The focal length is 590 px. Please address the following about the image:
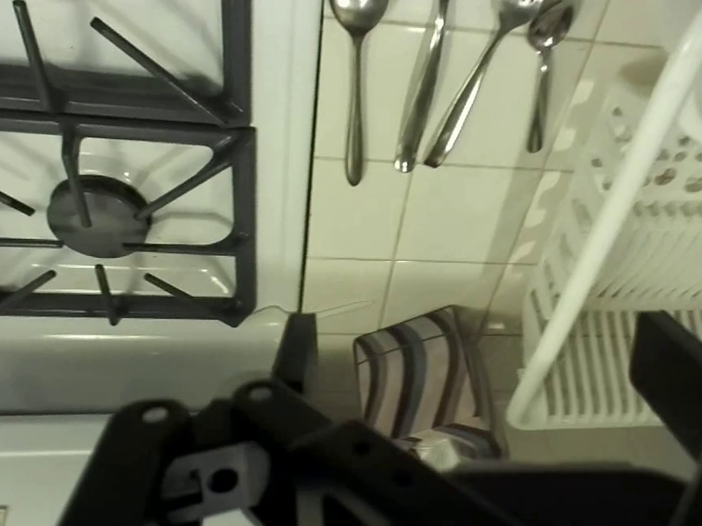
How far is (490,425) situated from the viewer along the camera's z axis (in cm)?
54.0

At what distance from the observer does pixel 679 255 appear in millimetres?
545

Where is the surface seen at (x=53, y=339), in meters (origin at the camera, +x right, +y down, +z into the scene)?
(-0.306, 0.079, 0.617)

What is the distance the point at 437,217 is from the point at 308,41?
19.6 cm

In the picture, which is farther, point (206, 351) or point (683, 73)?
point (206, 351)

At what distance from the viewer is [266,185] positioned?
0.501 m

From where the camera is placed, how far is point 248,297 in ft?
1.959

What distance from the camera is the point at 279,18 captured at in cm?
39.7

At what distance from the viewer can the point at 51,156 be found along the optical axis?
1.634 feet

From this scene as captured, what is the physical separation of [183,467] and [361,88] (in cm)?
36.8

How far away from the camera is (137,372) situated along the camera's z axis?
66.0 cm

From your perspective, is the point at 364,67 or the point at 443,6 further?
the point at 364,67

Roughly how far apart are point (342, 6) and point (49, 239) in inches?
13.54

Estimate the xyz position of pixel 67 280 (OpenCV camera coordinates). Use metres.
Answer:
(-0.277, 0.017, 0.587)

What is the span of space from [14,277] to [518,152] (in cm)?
48.2

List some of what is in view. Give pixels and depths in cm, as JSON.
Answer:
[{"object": "large spoon", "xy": [356, 80], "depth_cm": 42.2}, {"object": "tiled counter", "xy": [356, 228], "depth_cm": 53.1}, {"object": "fork", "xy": [425, 80], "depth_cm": 42.7}, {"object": "small spoon", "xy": [543, 80], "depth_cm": 43.2}]

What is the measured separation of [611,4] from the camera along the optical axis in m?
0.398

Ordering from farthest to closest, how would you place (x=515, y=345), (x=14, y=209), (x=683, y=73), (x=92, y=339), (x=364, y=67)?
(x=515, y=345), (x=92, y=339), (x=14, y=209), (x=364, y=67), (x=683, y=73)
